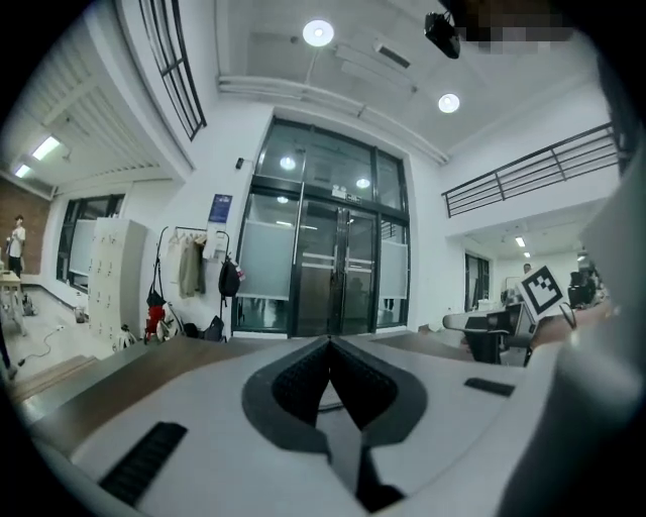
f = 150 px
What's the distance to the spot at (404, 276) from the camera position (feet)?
10.5 ft.
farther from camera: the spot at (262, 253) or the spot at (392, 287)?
The spot at (392, 287).
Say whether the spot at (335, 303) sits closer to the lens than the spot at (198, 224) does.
No.
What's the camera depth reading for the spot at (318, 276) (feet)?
8.5 ft.
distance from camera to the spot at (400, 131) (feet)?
9.5 ft.
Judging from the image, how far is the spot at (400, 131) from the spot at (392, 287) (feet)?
12.4 ft.
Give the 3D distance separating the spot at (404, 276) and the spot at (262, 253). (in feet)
9.6 ft.
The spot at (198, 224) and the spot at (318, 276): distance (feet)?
6.7 ft.
